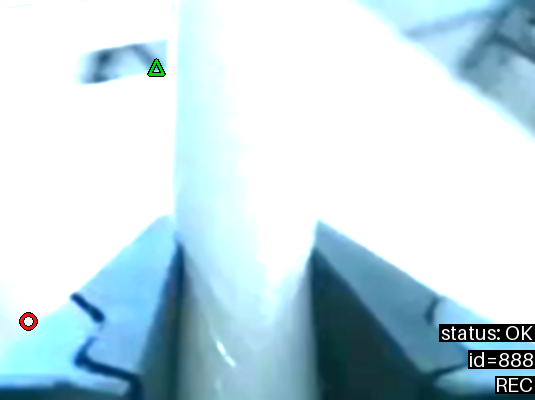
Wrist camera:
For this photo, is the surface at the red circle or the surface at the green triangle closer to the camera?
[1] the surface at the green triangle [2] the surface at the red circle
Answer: 2
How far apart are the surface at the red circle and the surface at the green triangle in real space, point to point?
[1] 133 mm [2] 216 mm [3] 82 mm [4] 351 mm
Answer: 2
